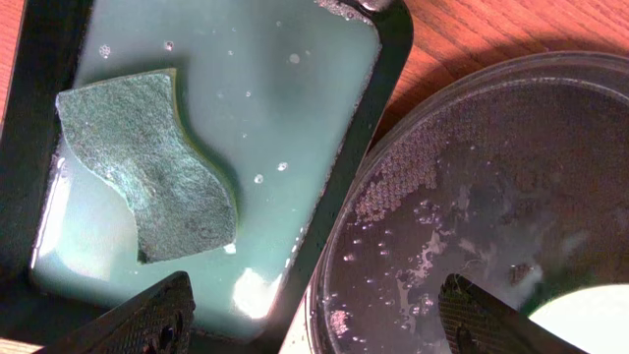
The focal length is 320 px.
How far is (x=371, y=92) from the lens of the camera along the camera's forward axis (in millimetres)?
213

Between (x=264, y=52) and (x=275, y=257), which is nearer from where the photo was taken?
(x=264, y=52)

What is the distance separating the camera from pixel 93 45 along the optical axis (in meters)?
0.192

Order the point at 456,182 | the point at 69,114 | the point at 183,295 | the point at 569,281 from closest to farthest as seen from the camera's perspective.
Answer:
the point at 183,295, the point at 69,114, the point at 456,182, the point at 569,281

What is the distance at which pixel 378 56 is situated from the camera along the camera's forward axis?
0.694ft

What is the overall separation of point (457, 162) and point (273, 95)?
0.141 meters

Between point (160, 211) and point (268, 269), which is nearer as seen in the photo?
point (160, 211)

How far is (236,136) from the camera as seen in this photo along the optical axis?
0.215 metres

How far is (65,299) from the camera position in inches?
8.94

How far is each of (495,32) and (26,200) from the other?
328 millimetres

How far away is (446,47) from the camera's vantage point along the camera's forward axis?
0.220m

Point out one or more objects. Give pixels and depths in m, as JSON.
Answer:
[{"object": "black tray", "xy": [472, 197], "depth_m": 0.243}, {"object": "dark-green tray", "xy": [294, 117], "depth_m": 0.216}, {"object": "green sponge", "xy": [147, 161], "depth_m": 0.190}]

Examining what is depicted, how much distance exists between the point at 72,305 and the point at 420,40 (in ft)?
1.013

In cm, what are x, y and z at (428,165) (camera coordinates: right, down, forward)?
(8.2, -0.9, 23.2)

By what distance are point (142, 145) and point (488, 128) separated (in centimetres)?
23.2

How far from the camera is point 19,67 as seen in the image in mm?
164

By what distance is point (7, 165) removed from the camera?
6.96 inches

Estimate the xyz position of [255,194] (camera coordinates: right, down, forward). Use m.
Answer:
(-0.044, 0.012, 0.227)
